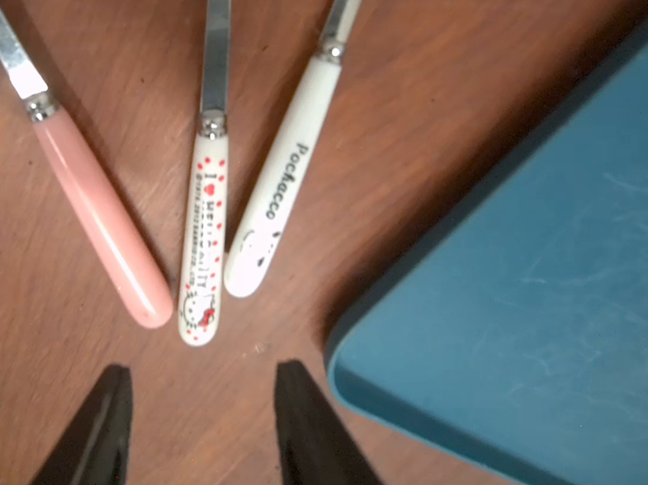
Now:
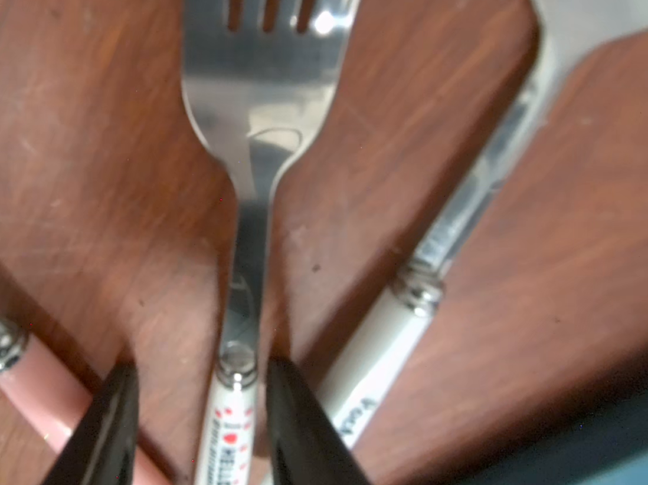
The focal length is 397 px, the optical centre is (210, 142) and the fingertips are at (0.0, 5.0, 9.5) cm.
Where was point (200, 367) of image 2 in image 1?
[185, 145]
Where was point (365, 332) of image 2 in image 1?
[300, 97]
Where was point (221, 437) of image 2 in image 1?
[203, 189]
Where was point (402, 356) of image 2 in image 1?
[326, 102]
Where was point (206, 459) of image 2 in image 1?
[192, 220]
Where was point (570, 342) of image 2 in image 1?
[445, 122]
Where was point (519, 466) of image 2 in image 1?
[424, 236]
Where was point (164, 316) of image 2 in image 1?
[159, 94]
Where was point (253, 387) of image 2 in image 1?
[225, 139]
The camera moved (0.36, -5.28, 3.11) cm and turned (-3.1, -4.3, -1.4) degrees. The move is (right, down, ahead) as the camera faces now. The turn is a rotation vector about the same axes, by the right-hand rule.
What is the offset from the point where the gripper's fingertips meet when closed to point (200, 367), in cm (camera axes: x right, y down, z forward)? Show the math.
Match in image 1: (185, 145)
Lens distortion: small
With the camera's turn undone = (185, 145) rotated by (3.1, 4.3, 1.4) degrees = (215, 123)
Parallax in y = 123 − 367 = -244 px
Pixels from centre = 123 − 142 = -19 px
Depth = (focal length × move down − pixels from centre × move ahead) ÷ parallax = (397 × (-5.28) − (-19) × 3.11) ÷ (-244) = (-2096.16 − (-59.09)) ÷ (-244) = -2037.07 ÷ (-244) = 8.3 cm
Right of the camera ≈ -0.2 cm
Down from the camera ≈ 4.5 cm
From the fingertips = (right, down, depth) − fingertips = (-0.2, 4.5, 8.3) − (0.0, 5.0, 9.5) = (-0.2, -0.5, -1.2) cm
Is that point where the fingertips would close? maybe
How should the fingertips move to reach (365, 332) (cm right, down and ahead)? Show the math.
Match in image 1: (300, 97)
Lens distortion: small
With the camera's turn undone = (300, 97) rotated by (3.1, 4.3, 1.4) degrees = (334, 77)
Parallax in y = 77 − 332 = -255 px
Pixels from centre = 77 − 142 = -65 px
Depth = (focal length × move down − pixels from centre × move ahead) ÷ parallax = (397 × (-5.28) − (-65) × 3.11) ÷ (-255) = (-2096.16 − (-202.15)) ÷ (-255) = -1894.01 ÷ (-255) = 7.4 cm
Right of the camera ≈ 2.9 cm
Down from the camera ≈ 3.4 cm
From the fingertips = (right, down, depth) − fingertips = (2.9, 3.4, 7.4) − (0.0, 5.0, 9.5) = (2.9, -1.6, -2.1) cm
Is that point where the fingertips would close? no
